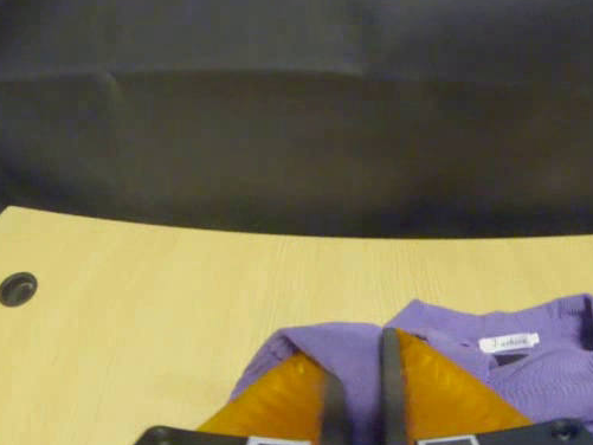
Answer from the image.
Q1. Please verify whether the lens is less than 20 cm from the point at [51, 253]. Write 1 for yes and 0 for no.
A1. 0

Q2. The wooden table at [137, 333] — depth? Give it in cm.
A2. 30.6

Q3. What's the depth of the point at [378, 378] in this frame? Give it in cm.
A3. 11.3

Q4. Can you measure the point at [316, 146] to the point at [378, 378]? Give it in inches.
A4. 13.3

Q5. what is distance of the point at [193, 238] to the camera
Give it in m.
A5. 0.418

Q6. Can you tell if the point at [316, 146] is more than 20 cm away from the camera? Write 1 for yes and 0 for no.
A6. 1

